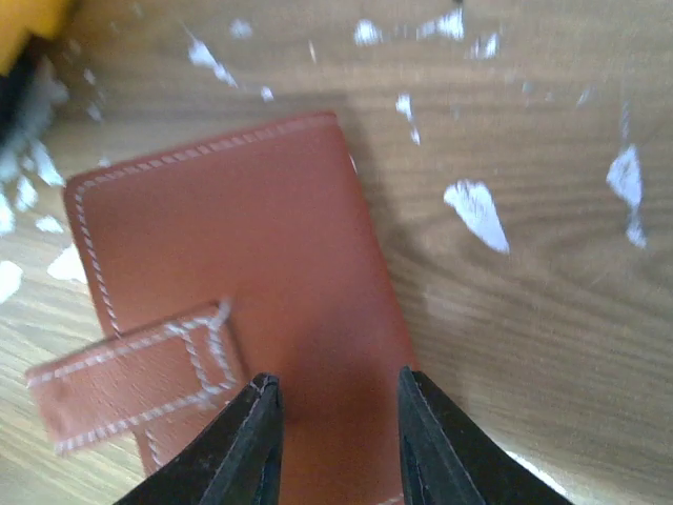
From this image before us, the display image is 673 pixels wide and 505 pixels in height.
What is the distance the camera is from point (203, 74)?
0.152 metres

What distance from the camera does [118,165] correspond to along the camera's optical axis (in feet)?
0.335

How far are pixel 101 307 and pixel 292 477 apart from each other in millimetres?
62

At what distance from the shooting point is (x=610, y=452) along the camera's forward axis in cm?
9.9

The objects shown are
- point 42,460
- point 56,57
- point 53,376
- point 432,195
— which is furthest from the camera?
point 42,460

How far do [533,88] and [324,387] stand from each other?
9.2 centimetres

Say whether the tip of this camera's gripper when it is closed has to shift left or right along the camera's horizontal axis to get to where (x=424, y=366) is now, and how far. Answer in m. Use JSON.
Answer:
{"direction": "right", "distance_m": 0.025}

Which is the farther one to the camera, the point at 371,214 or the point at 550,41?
the point at 371,214

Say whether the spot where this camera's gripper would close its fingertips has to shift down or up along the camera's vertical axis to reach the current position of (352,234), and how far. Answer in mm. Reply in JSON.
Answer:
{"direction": "up", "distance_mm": 38}

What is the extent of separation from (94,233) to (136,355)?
3.1 cm

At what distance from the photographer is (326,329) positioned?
10.5cm

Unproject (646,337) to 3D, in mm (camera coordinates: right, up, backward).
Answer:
(72, -19, -95)

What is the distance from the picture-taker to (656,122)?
3.62 inches

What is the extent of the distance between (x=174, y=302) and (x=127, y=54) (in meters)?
0.128

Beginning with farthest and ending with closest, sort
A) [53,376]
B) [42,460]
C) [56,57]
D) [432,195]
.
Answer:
1. [42,460]
2. [56,57]
3. [432,195]
4. [53,376]

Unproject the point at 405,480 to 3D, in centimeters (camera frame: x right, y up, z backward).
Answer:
(1.5, -5.0, -9.0)

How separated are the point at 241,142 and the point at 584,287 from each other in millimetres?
94

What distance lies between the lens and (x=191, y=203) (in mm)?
104

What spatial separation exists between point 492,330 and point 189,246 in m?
0.082

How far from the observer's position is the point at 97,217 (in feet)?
0.328

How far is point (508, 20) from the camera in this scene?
105 mm

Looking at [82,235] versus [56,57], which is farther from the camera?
[56,57]

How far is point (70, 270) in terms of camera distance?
0.197m

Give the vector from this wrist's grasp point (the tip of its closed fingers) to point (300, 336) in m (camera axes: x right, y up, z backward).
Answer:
(-0.010, 0.012, -0.008)

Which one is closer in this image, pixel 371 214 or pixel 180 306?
pixel 180 306

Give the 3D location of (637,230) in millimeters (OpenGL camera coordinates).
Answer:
(70, 5, -95)

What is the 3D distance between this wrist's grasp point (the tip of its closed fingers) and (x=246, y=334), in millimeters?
27
